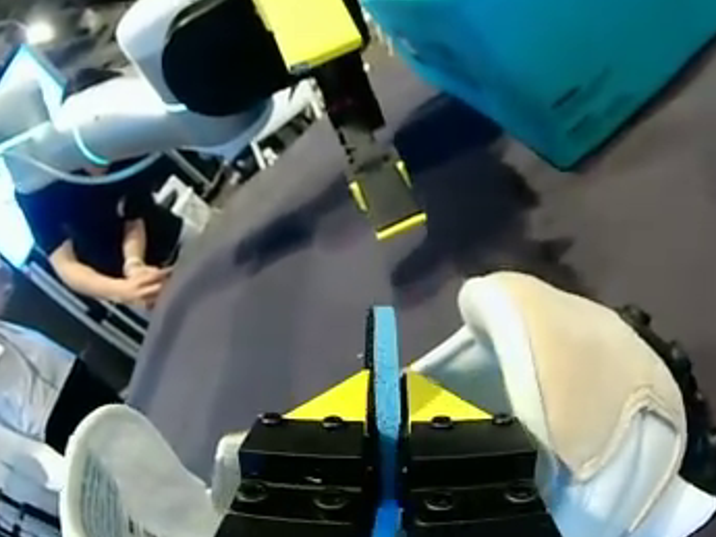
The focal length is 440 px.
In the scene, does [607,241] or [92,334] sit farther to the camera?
[92,334]

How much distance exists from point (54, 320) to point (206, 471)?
2557 millimetres

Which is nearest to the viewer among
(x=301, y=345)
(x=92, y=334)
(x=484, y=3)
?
(x=484, y=3)

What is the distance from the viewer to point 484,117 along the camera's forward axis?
37.2cm

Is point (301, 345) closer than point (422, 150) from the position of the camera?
Yes

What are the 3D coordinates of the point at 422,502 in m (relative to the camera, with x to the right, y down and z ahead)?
(0.010, 0.042, 0.069)

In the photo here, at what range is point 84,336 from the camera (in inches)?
93.47

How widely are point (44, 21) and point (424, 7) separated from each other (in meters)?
7.425

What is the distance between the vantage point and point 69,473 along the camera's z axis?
85 mm

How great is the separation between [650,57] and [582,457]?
0.879 feet

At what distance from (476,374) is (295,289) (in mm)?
315

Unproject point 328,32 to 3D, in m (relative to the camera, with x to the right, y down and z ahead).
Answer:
(-0.009, -0.066, 0.110)

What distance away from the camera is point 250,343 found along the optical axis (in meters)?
0.426

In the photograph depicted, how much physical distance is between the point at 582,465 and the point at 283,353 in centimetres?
31.5

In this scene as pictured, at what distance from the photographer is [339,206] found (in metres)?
0.473

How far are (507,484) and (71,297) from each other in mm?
2870

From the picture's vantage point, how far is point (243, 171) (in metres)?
3.489

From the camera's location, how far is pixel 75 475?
0.285ft

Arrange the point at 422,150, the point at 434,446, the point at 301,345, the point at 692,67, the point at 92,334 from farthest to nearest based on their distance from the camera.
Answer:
the point at 92,334 > the point at 422,150 > the point at 301,345 > the point at 692,67 > the point at 434,446

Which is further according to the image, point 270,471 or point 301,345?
point 301,345

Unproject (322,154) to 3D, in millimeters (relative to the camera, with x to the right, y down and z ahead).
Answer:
(-54, -168, 632)

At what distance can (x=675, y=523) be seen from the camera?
0.321 feet

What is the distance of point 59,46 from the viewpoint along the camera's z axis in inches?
198.97
